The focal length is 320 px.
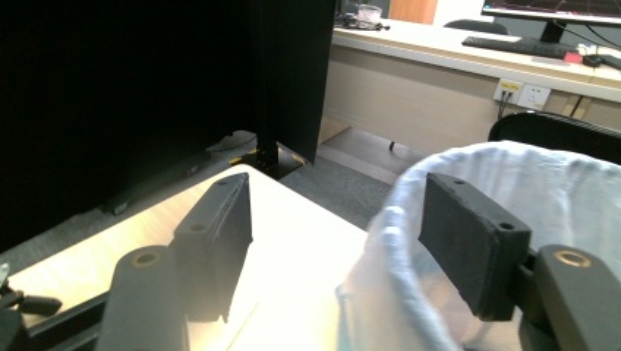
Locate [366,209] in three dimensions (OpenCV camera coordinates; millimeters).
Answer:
(293, 179, 1640)

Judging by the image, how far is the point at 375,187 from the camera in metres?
1.810

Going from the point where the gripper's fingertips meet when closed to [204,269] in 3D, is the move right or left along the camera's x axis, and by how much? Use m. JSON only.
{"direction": "left", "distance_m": 0.033}

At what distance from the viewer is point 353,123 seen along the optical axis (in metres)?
1.872

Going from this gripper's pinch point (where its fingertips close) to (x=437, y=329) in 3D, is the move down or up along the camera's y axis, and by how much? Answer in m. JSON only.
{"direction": "down", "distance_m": 0.058}

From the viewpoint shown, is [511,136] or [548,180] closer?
[548,180]

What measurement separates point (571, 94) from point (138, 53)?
1630 millimetres

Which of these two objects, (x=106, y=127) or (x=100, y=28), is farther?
(x=106, y=127)

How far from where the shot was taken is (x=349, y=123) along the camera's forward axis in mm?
1895

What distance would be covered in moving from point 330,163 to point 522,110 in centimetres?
107.0

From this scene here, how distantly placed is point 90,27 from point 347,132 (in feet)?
5.532

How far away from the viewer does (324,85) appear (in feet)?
4.658

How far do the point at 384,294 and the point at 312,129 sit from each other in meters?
1.459

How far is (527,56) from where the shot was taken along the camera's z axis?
4.247ft

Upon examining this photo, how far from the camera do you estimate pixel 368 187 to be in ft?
5.935

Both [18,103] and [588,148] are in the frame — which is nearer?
[588,148]

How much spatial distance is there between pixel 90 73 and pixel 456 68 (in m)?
1.429

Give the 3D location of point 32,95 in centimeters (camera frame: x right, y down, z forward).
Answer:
(-91.2, -26.1, 104.0)

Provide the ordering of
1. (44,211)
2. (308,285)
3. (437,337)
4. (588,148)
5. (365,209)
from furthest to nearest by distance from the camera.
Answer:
(365,209) > (44,211) > (588,148) > (308,285) > (437,337)

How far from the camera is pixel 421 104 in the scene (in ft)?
5.028

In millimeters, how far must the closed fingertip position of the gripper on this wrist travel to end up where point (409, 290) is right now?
70

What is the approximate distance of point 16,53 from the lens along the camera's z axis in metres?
0.965

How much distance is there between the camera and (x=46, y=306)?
0.398m

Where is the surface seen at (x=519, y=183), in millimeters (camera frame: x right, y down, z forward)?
(168, 7, 254)

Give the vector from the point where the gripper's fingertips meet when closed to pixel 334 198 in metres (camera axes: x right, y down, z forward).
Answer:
(0.124, 0.118, 1.607)

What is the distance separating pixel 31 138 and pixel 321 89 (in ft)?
3.606

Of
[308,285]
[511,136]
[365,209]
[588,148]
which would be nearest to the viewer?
[308,285]
